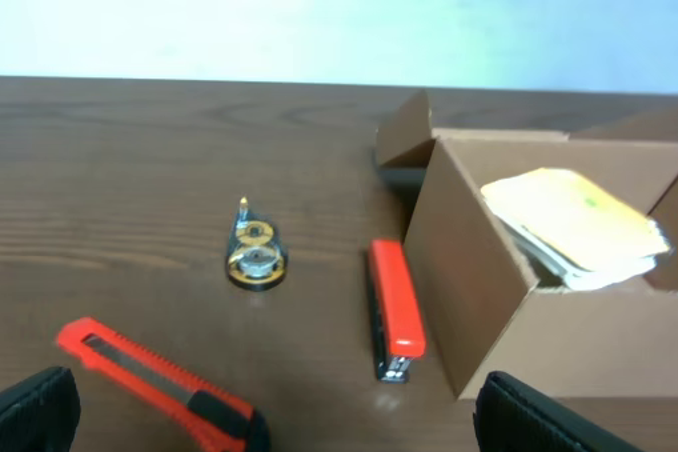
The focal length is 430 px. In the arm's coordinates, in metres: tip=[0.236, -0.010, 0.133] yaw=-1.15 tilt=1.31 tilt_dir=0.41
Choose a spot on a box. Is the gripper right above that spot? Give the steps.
Box: at (601, 342)
Where the gripper would land: below the image
Gap right in the image ≈ 0.168 m
Gap up in the image ≈ 0.081 m
Image right, in the arm's axes = (cos(yaw), sin(yaw)) = (cos(-1.15), sin(-1.15)) = (0.408, -0.913)
Image up, in the arm's axes = (-sin(yaw), cos(yaw)) = (0.913, 0.408)
Move = gap right * image right + gap up * image up = 0.168 * (0.408, -0.913) + 0.081 * (0.913, 0.408) = (0.142, -0.120) m
New position = tip + move = (0.236, -0.010) + (0.142, -0.120) = (0.378, -0.130) m
Length of the move = sqrt(0.142^2 + (-0.120)^2) = 0.186 m
Lined up (within 0.02 m)? 0.186 >= 0.02, so no
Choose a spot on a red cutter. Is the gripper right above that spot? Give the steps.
Red cutter: at (225, 424)
Where the gripper would land: below the image
Gap right in the image ≈ -0.020 m
Gap up in the image ≈ 0.056 m
Image right, in the arm's axes = (cos(yaw), sin(yaw)) = (cos(-1.15), sin(-1.15)) = (0.408, -0.913)
Image up, in the arm's axes = (-sin(yaw), cos(yaw)) = (0.913, 0.408)
Move = gap right * image right + gap up * image up = -0.020 * (0.408, -0.913) + 0.056 * (0.913, 0.408) = (0.043, 0.041) m
New position = tip + move = (0.236, -0.010) + (0.043, 0.041) = (0.279, 0.031) m
Length of the move = sqrt(0.043^2 + 0.041^2) = 0.059 m
Lined up (within 0.02 m)? 0.059 >= 0.02, so no
